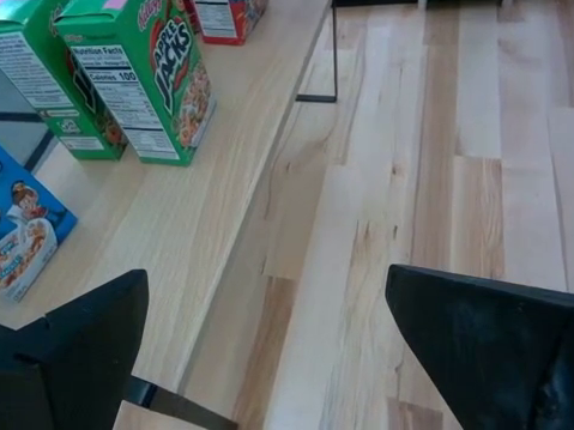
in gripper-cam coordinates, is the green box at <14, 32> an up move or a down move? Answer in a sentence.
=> Go up.
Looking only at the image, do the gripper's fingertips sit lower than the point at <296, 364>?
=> No.
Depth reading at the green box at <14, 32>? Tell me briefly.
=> Close to 22.7 centimetres.
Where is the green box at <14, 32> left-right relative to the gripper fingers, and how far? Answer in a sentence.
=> It comes to 13.8 centimetres left.
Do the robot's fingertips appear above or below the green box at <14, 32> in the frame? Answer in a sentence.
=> In the frame, the robot's fingertips are below the green box at <14, 32>.
